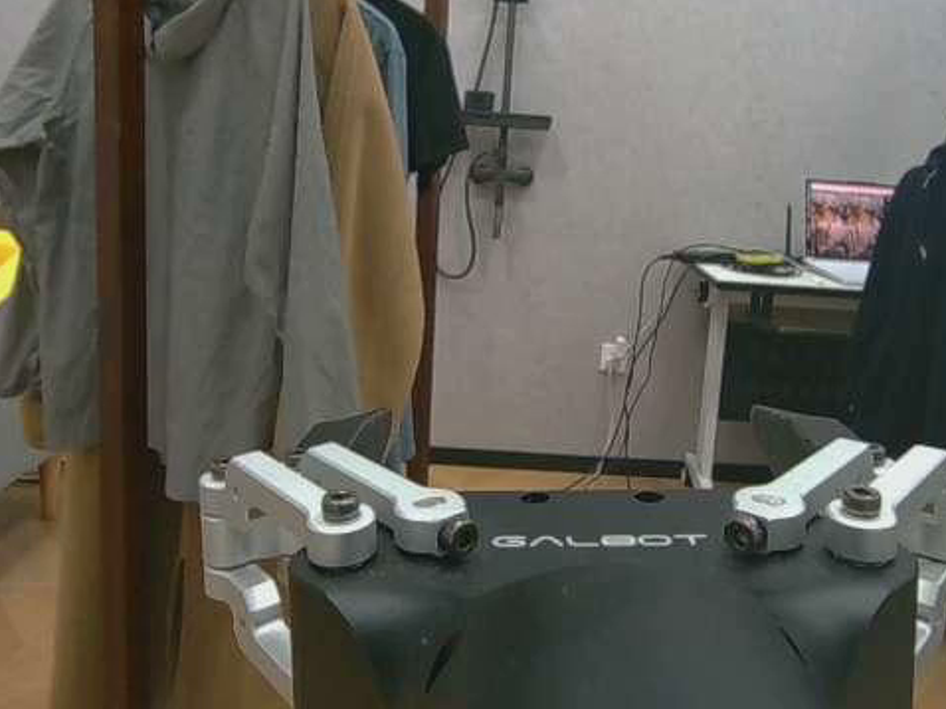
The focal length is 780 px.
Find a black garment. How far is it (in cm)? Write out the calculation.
Position in the image: (436, 129)
Endpoints: (401, 0), (442, 165)
Apparent size = sqrt((442 - 401)**2 + (165 - 0)**2) = 170 px
Actual size ~ 24.0 cm
Distance from the camera = focal length * actual size / apparent size = 780 * 24.0 / 170 = 110.1 cm
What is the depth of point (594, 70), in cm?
239.0
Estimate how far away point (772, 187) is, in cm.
244.2
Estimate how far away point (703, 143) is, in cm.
242.2
